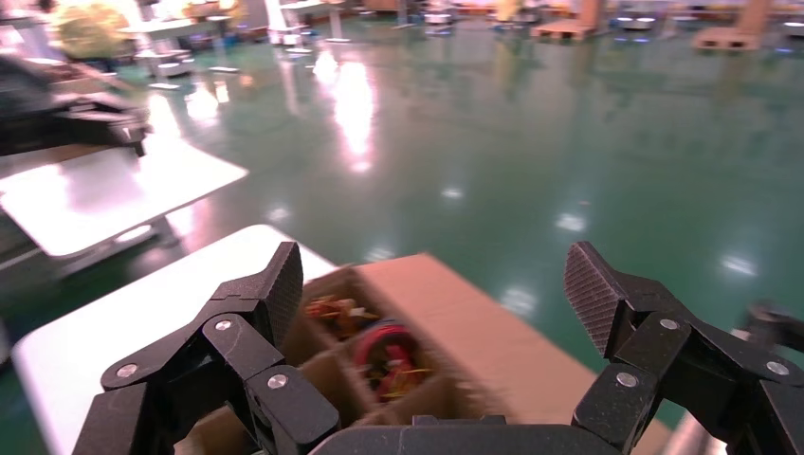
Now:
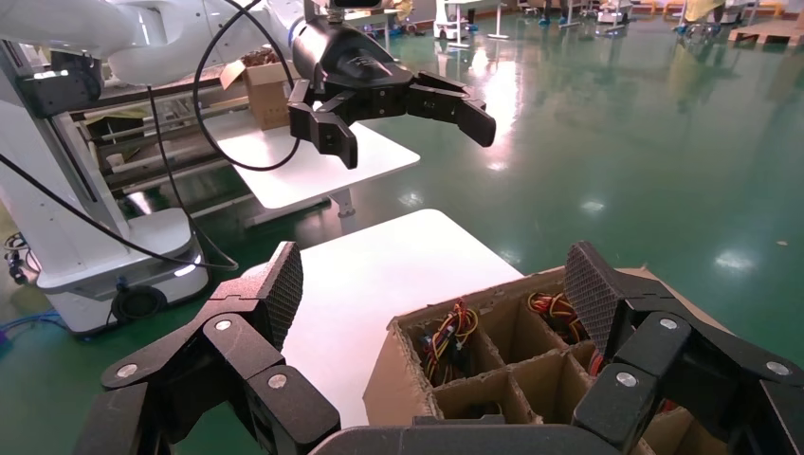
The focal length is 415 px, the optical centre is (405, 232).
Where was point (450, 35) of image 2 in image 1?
[290, 41]
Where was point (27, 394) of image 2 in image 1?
out of view
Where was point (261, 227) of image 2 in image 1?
[81, 274]
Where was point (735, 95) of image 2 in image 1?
[545, 82]
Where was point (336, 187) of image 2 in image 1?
[151, 216]
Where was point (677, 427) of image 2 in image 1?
[435, 397]
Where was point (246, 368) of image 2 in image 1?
on the gripper
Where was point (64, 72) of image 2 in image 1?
out of view
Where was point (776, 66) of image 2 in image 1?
[571, 57]
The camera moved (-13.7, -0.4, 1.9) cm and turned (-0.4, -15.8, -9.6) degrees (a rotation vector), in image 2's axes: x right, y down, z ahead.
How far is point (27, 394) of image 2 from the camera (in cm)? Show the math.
Same point in image 1: out of view, so can't triangulate
Depth by eye ≈ 139.1 cm
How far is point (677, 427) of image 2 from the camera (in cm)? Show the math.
Same point in image 1: (435, 397)
Lens distortion: small
With the camera's turn undone = (435, 397) rotated by (0.4, 15.8, 9.6) degrees = (525, 415)
Disparity in x = 525 − 677 = -152 px
Pixels from centre = 525 − 405 = 120 px
Depth = (focal length × move right − pixels from centre × move ahead) ÷ disparity = (415 × (-13.7) − 120 × 1.9) ÷ (-152) = (-5685.5 − 228) ÷ (-152) = -5913.5 ÷ (-152) = 38.9 cm
